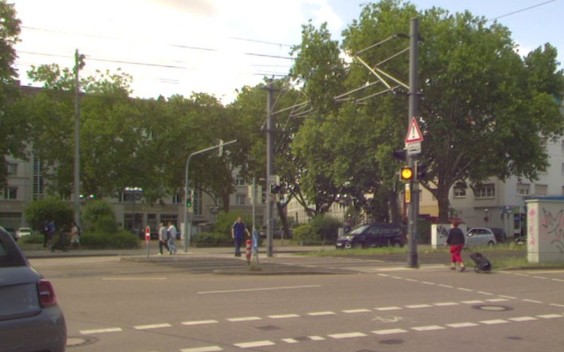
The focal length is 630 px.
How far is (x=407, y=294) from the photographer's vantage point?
1302cm

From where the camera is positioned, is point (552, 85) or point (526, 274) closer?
point (526, 274)

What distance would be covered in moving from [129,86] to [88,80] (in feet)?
21.4

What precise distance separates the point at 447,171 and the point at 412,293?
42510 mm

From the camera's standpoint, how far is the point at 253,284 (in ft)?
48.6

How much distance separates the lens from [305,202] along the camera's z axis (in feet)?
255

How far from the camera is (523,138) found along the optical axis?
49.7 metres

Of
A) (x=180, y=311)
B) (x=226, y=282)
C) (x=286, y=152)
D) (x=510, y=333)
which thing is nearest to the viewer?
(x=510, y=333)

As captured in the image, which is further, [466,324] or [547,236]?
[547,236]

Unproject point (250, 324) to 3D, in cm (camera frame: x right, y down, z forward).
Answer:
(-44, 211, 929)

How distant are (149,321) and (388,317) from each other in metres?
3.75

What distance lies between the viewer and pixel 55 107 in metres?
68.4

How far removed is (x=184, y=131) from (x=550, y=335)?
218 feet

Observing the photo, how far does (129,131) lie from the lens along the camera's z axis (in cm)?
6529

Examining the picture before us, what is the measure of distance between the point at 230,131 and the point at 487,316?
236ft

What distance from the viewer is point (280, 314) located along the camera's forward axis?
10.5 metres

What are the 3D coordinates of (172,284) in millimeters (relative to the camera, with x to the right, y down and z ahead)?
(-2493, 2431, 14873)

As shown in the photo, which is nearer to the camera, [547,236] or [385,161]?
[547,236]

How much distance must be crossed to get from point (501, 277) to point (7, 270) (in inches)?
554

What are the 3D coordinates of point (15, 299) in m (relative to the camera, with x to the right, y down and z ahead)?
(-2.19, 1.00, 5.55)

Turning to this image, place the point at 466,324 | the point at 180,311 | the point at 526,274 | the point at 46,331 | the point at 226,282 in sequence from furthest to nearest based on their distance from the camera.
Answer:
the point at 526,274 → the point at 226,282 → the point at 180,311 → the point at 466,324 → the point at 46,331

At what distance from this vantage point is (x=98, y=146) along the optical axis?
64.7 meters

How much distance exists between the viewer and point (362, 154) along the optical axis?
51.9 m
